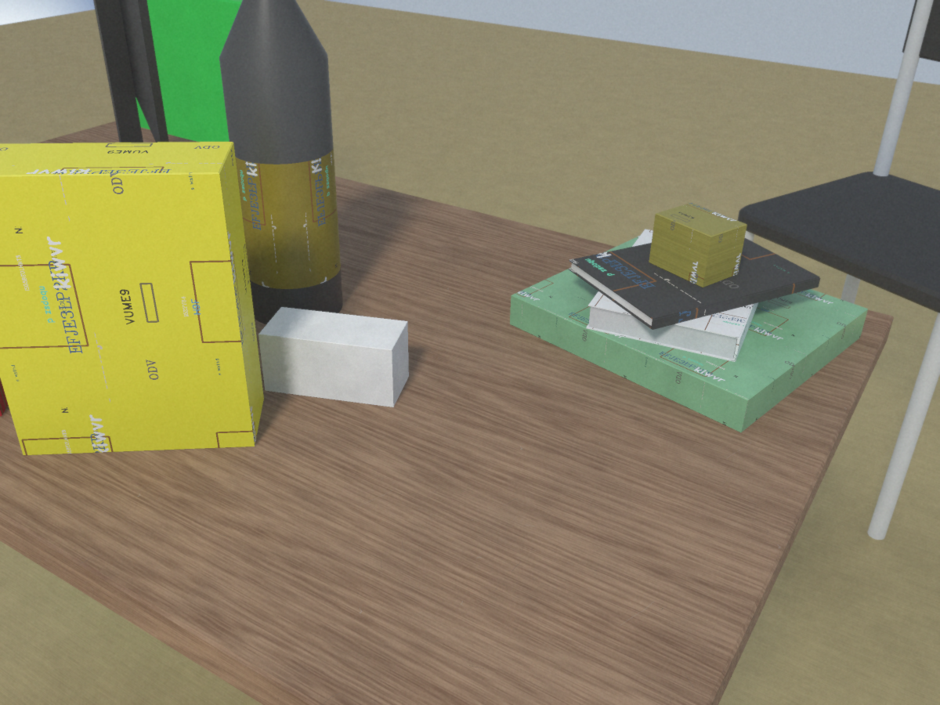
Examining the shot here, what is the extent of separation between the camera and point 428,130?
3511 mm

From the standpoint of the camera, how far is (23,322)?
1.947 feet

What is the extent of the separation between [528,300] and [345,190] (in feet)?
1.359

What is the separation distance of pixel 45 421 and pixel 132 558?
14.2 cm

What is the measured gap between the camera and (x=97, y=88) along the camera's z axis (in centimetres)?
396.9

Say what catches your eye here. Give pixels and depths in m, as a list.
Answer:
- book (682, 297): 0.746 m
- box (126, 298): 0.592 m

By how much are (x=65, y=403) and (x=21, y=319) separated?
0.068 metres

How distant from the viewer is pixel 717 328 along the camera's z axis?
2.363 feet

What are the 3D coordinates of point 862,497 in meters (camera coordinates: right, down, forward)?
(0.709, 0.263, 1.615)

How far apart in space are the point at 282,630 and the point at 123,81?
76.9 centimetres

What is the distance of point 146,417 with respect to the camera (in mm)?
640

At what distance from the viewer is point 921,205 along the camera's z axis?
160.8 cm

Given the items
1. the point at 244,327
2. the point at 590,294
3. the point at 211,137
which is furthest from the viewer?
the point at 211,137

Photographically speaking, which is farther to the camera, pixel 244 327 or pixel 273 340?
pixel 273 340

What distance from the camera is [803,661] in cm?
129.3

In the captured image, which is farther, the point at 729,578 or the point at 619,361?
the point at 619,361

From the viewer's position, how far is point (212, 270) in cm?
58.7

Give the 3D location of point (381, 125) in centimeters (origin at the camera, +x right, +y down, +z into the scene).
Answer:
(-35.1, -90.3, 355.4)
